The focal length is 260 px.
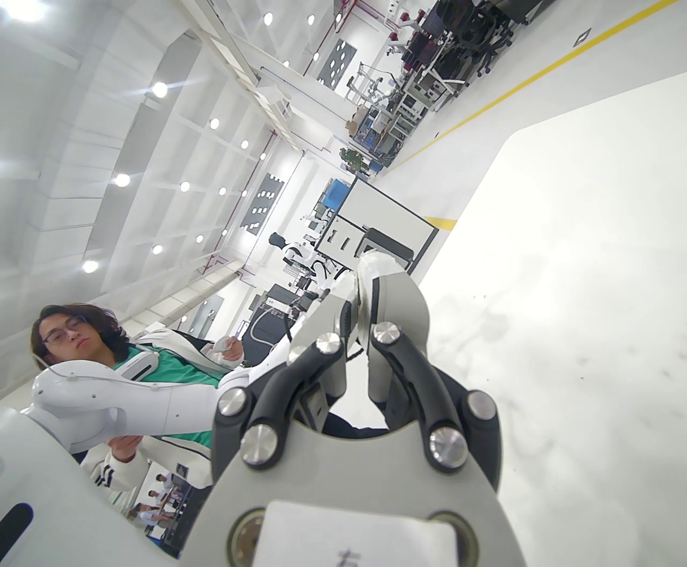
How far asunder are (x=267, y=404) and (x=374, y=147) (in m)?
5.969

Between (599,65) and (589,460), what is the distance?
2.206 meters

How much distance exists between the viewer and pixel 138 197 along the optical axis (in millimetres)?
3577

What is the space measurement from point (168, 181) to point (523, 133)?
15.794 feet

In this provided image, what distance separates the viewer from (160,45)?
2618mm

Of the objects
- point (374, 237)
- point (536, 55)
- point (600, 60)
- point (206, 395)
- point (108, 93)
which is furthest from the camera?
point (108, 93)

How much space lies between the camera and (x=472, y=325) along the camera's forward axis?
1.283ft

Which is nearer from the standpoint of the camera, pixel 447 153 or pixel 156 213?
pixel 447 153

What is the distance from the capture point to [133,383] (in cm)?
44.4

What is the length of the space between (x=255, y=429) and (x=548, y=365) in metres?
0.313

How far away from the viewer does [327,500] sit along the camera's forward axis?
50mm

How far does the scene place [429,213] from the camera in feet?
8.728

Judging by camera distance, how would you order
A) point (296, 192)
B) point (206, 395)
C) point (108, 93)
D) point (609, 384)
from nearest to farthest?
point (609, 384)
point (206, 395)
point (108, 93)
point (296, 192)

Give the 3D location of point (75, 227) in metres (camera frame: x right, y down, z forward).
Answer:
(-3.304, -0.521, 2.891)

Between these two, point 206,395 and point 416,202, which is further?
point 416,202

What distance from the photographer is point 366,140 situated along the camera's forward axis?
5.319 meters

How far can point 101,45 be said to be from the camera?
210.8 centimetres

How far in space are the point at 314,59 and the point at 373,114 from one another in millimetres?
1981

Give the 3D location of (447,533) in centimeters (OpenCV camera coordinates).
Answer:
(1.9, 4.9, 4.4)

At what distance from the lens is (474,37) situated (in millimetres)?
3115

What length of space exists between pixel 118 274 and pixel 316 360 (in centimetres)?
531.5

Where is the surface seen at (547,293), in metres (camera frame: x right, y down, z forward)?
(0.241, 0.028, 0.300)
